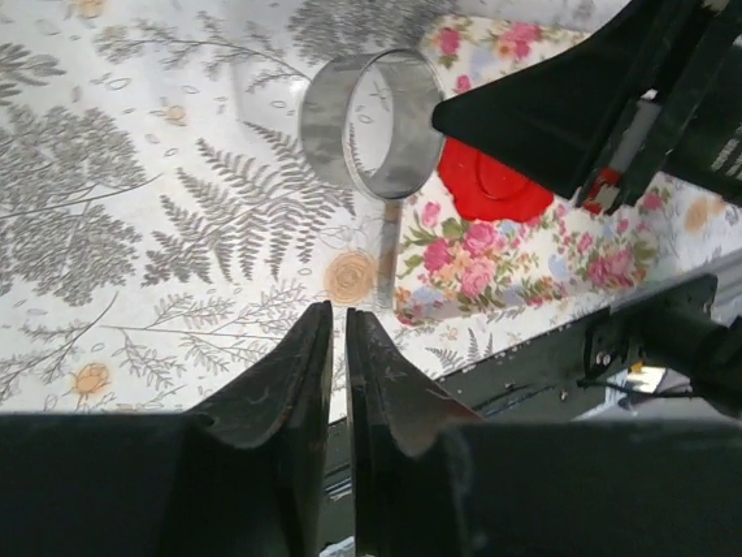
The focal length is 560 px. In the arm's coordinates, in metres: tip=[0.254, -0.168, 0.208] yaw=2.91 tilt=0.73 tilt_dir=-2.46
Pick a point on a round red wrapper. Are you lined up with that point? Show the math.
Round red wrapper: pixel (495, 195)
Going straight down, the gripper lands at: (173, 187)
Error right in the image ≈ 0.233 m
Error up in the image ≈ -0.027 m
Image right, in the arm's axes = (cos(yaw), sin(yaw)) = (cos(2.91), sin(2.91)) = (-0.973, 0.230)
Image up, in the arm's axes = (-sin(yaw), cos(yaw)) = (-0.230, -0.973)
Move = error right · image right + error up · image up = 0.233 · (-0.973, 0.230) + (-0.027) · (-0.230, -0.973) = (-0.220, 0.080) m
Target = tip + move = (0.254, -0.168) + (-0.220, 0.080) = (0.034, -0.088) m
Distance to move = √((-0.220)² + 0.080²) = 0.234 m
Lined up (within 0.02 m)? 0.234 ≥ 0.02, so no
